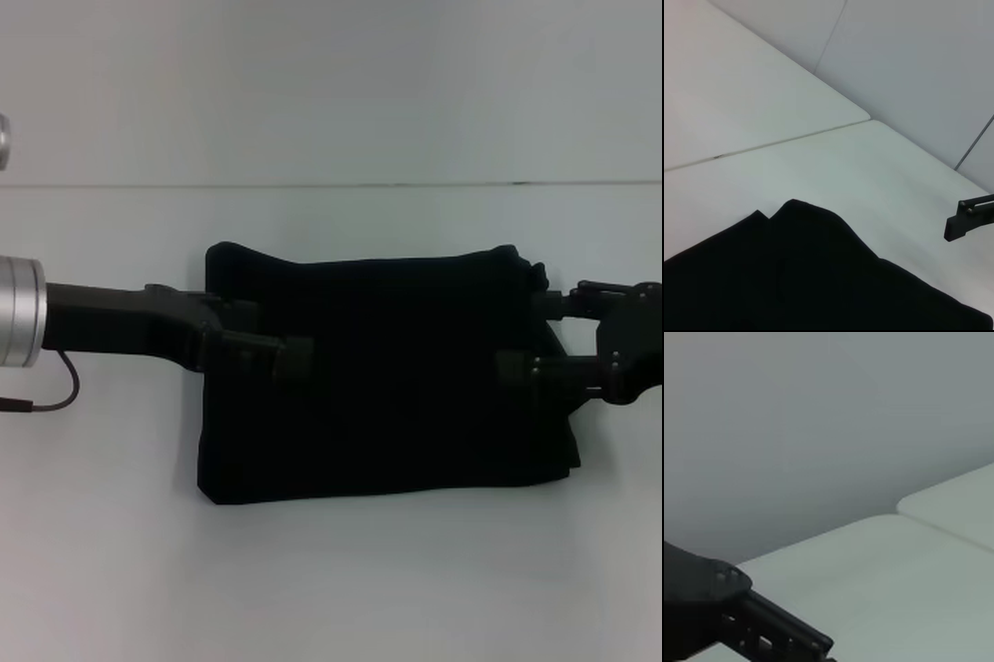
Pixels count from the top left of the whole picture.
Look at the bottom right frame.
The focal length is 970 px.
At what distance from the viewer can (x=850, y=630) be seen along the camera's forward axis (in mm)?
635

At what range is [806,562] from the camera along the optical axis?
0.764 meters

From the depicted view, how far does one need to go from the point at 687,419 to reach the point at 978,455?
0.911 ft

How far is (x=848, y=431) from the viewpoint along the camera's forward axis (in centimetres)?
84.4

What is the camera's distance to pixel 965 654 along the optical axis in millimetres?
569

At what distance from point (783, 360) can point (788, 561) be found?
0.539 feet

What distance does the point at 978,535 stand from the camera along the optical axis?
29.14 inches

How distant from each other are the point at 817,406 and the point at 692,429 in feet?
0.357

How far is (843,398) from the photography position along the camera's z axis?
837mm

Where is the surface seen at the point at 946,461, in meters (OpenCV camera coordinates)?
(0.107, -0.033, 0.891)

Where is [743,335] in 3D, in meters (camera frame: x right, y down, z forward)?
(-0.066, -0.125, 0.788)

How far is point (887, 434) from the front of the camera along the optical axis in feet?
2.823

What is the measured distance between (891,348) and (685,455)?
0.657 feet

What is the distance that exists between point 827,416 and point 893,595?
21.6 centimetres

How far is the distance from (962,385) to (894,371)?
0.071 metres

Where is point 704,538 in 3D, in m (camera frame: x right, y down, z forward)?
(-0.101, 0.035, 0.809)

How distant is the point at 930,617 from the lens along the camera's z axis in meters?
0.626

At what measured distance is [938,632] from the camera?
60.4cm
